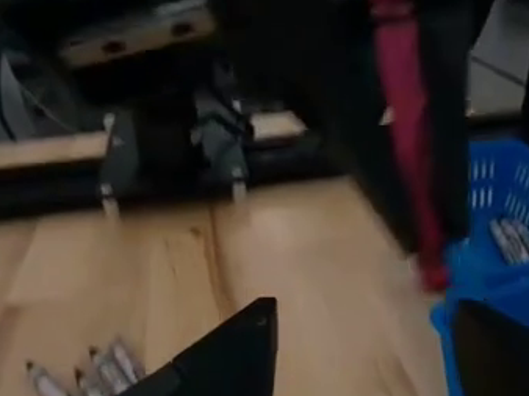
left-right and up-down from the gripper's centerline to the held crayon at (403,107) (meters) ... right 0.008; up 0.043
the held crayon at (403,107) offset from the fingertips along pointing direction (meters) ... 0.022
